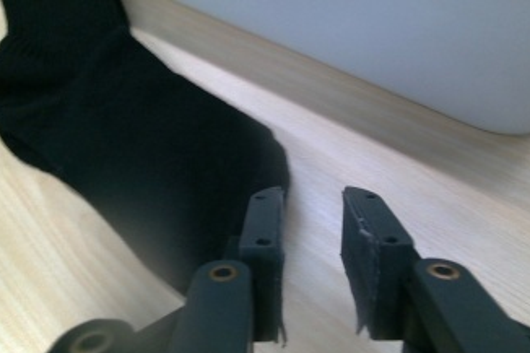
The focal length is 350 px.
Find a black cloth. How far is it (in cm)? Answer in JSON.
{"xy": [165, 156], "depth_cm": 17.9}
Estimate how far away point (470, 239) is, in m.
0.145
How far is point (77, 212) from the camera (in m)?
0.177
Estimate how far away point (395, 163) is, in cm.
16.2
